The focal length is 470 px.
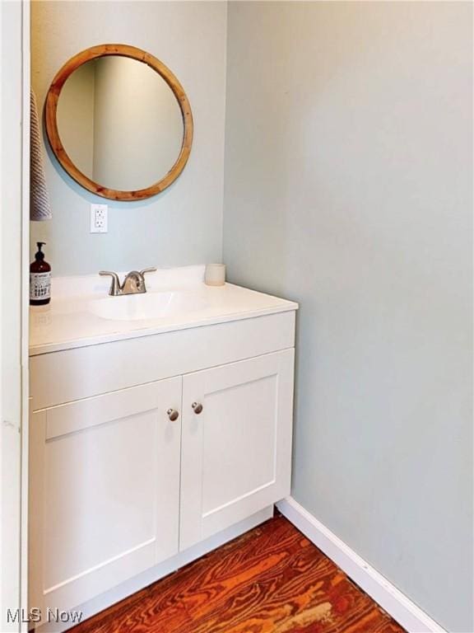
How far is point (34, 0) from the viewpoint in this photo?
1.51 metres

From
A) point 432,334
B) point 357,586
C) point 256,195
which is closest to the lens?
point 432,334

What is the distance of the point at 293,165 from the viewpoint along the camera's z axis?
173cm

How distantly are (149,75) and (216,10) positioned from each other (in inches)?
18.1

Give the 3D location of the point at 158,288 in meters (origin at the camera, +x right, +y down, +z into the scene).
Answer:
(-0.32, -0.11, 1.93)

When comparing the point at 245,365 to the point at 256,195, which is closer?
the point at 245,365

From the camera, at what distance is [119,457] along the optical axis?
1.35m

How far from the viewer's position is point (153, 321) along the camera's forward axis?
4.59 feet

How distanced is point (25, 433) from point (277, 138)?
4.63 ft

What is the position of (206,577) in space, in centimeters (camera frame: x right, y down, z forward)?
(-10, 88, 159)

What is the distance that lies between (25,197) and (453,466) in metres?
1.22

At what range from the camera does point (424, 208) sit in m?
1.29

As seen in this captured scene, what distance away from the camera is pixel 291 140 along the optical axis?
5.67 feet

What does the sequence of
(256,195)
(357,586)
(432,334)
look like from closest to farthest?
(432,334)
(357,586)
(256,195)

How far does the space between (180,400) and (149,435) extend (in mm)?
138

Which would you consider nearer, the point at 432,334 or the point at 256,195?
the point at 432,334

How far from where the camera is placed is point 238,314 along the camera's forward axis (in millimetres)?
1543

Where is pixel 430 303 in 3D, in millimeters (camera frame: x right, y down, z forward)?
(534, -35, 1294)

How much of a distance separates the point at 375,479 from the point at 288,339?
550 millimetres

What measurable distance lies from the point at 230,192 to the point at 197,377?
37.2 inches

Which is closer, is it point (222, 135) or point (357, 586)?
point (357, 586)

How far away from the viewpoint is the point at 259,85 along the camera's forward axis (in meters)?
1.86

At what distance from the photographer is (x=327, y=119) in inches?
62.0
